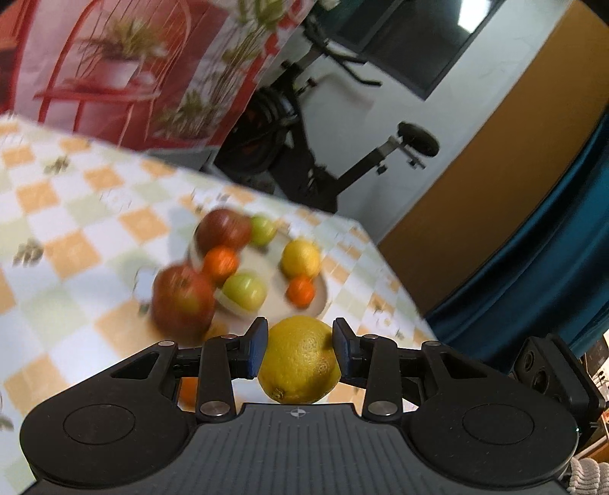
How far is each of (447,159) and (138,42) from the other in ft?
4.658

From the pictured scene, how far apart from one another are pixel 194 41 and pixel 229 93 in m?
0.360

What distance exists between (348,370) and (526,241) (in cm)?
96.0

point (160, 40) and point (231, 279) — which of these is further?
point (160, 40)

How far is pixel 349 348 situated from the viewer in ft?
0.367

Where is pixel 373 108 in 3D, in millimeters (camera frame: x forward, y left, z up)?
(1307, -395, 785)

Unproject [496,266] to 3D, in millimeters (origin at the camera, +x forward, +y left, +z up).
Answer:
(789, -668, -28)

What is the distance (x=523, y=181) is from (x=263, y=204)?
80.8 cm

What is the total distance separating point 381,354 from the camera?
90 millimetres

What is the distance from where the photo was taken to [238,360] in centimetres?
9.9

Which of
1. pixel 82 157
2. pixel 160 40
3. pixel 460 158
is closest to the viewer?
pixel 82 157

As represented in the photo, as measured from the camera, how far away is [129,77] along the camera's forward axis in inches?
24.07

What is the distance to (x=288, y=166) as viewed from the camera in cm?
133.7

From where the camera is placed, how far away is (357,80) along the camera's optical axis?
1223 mm

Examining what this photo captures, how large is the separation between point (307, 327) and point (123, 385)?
0.108m

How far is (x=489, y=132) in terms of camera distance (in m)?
0.682

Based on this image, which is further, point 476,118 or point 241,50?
point 476,118

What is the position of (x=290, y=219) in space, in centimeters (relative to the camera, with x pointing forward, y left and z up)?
(54.7, 1.6, 7.5)

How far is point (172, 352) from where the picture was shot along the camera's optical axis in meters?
0.089

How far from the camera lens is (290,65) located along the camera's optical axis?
44.82 inches

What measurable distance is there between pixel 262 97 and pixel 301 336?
1364 millimetres

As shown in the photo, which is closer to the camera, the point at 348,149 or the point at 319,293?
the point at 319,293

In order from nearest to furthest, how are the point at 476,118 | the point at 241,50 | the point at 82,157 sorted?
the point at 82,157
the point at 241,50
the point at 476,118
